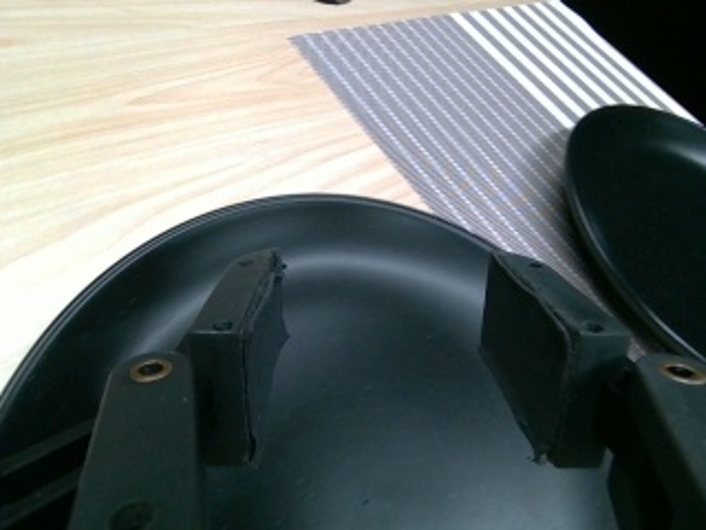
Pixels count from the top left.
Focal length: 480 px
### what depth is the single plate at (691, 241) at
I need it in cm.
30.1 cm.

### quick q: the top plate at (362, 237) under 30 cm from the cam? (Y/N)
Y.

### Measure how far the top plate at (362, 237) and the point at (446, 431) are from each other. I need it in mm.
81 mm.

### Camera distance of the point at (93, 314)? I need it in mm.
141 mm.

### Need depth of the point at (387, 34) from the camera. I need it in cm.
34.0 cm.

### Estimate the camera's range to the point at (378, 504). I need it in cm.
15.8 cm.

